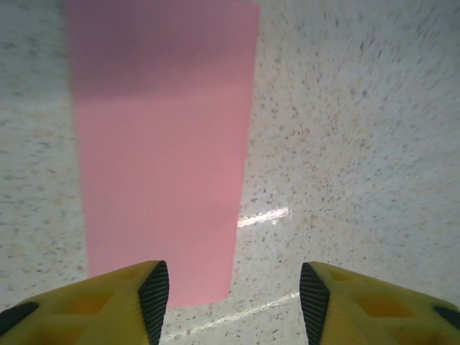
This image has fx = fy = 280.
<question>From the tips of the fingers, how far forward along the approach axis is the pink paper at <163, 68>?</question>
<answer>10.1 cm</answer>
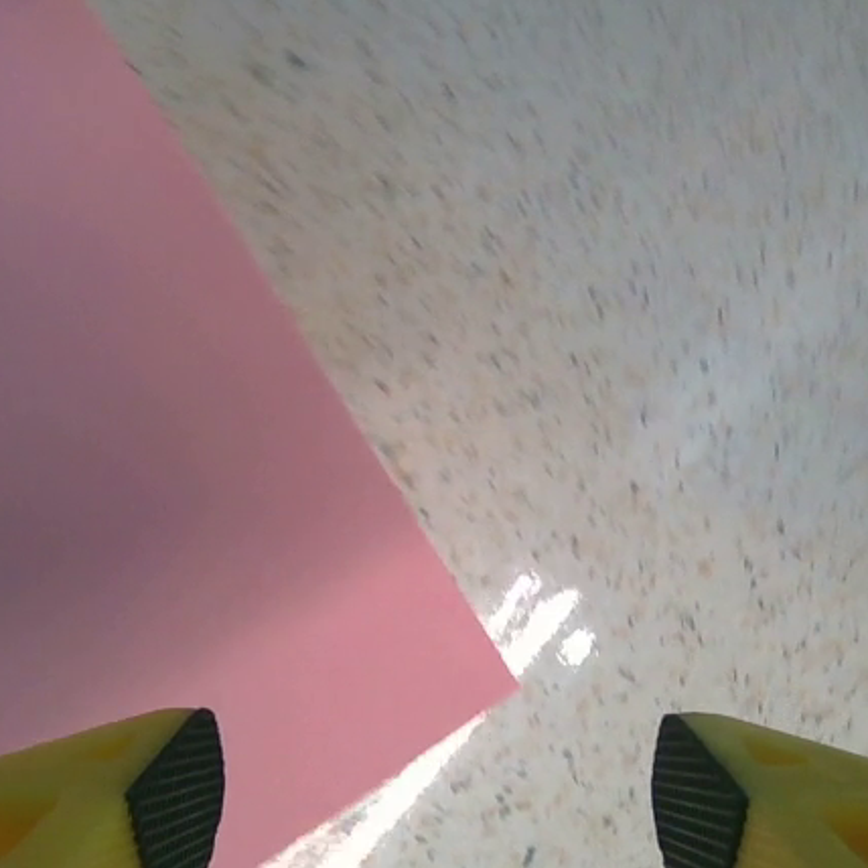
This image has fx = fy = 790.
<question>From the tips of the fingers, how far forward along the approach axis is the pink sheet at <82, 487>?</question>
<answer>7.8 cm</answer>
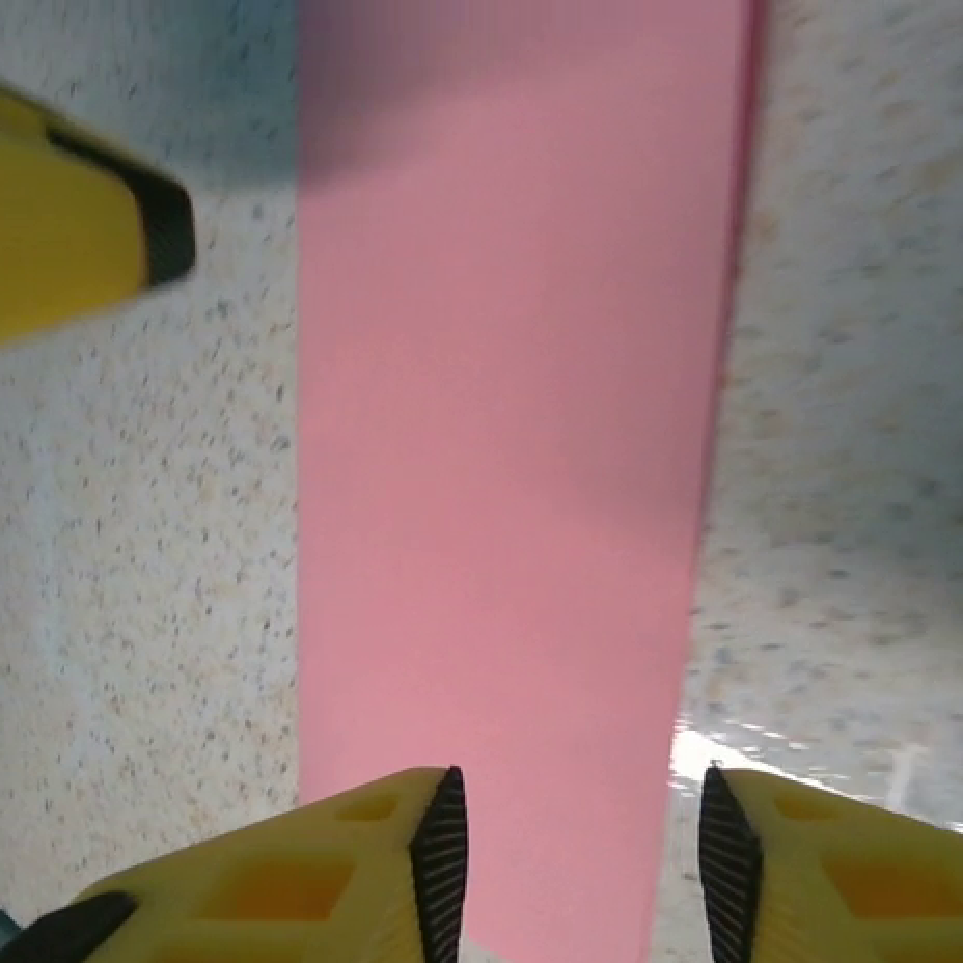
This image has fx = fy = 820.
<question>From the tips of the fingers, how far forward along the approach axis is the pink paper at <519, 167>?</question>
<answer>9.0 cm</answer>
